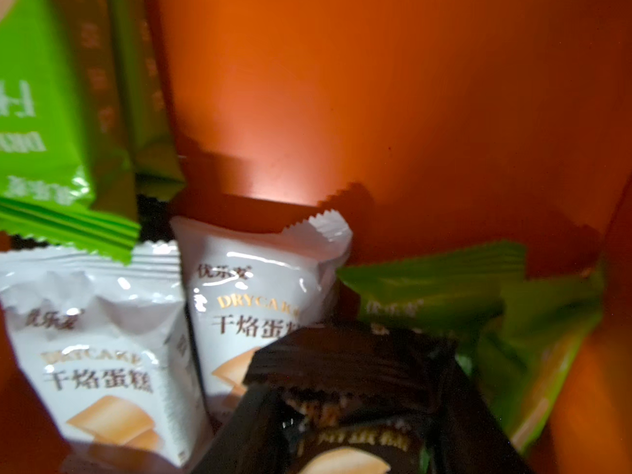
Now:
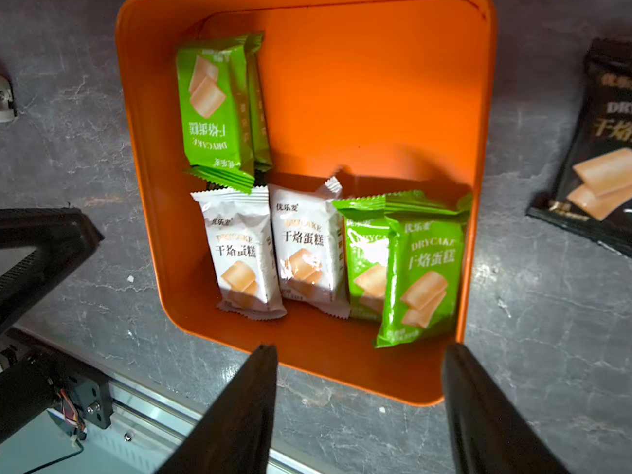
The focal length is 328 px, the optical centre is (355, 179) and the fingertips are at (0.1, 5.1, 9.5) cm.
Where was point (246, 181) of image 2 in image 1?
[116, 232]
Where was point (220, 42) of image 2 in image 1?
out of view
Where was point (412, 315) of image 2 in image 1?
out of view
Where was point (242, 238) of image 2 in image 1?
[115, 355]
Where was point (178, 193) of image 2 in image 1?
out of view
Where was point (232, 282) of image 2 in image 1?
[97, 431]
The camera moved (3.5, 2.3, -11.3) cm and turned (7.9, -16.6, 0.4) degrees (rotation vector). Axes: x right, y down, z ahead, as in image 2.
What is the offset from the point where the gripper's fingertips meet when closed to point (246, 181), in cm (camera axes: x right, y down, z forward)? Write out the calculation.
Same point in image 1: (116, 232)
Lens distortion: small
Corrected for the turn = (116, 232) rotated by (-7.9, 16.6, -0.4) degrees = (235, 270)
Parallax in y = 270 − 181 = 89 px
Pixels from centre = 270 − 179 = 91 px
Depth = (focal length × move down − pixels from centre × move ahead) ÷ parallax = (328 × 2.3 − 91 × (-11.3)) ÷ 89 = (754.4 − (-1028.3)) ÷ 89 = 1782.7 ÷ 89 = 20.0 cm
Right of the camera = (x − centre x) × depth ÷ focal length = (246 − 355) × 20.0 ÷ 328 = -6.6 cm
Down from the camera = (y − centre y) × depth ÷ focal length = (181 − 179) × 20.0 ÷ 328 = 0.1 cm
From the fingertips = (right, down, depth) − fingertips = (-6.6, 0.1, 20.0) − (0.1, 5.1, 9.5) = (-6.7, -5.0, 10.5) cm
Between the fingers? no
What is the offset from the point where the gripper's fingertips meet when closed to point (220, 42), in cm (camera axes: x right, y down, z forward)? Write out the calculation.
Same point in image 1: out of view, so can't triangulate
Depth by eye ≈ 18.5 cm
Right of the camera ≈ -7.6 cm
Down from the camera ≈ -7.2 cm
From the fingertips = (right, down, depth) − fingertips = (-7.6, -7.2, 18.5) − (0.1, 5.1, 9.5) = (-7.7, -12.3, 9.0) cm
Between the fingers? no
